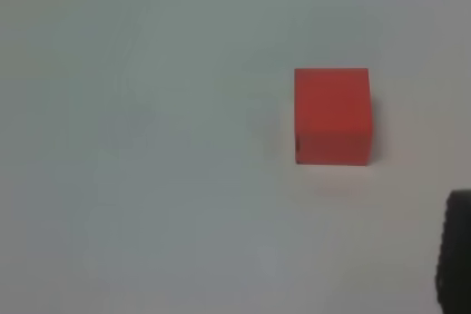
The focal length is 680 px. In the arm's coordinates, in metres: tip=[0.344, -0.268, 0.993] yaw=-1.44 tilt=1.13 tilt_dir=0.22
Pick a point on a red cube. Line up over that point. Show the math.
Red cube: at (333, 114)
Spot straight below the gripper: below the image
Error right in the image ~ 0.057 m
Error up in the image ~ 0.154 m
Image right, in the arm's axes = (cos(yaw), sin(yaw)) = (cos(-1.44), sin(-1.44)) = (0.130, -0.991)
Image up, in the arm's axes = (-sin(yaw), cos(yaw)) = (0.991, 0.130)
Move = error right * image right + error up * image up = 0.057 * (0.130, -0.991) + 0.154 * (0.991, 0.130) = (0.160, -0.036) m
Target = tip + move = (0.344, -0.268) + (0.160, -0.036) = (0.504, -0.304) m
Distance to move = sqrt(0.160**2 + (-0.036)**2) = 0.164 m
Already lined up (within 0.02 m)? 0.164 >= 0.02, so no
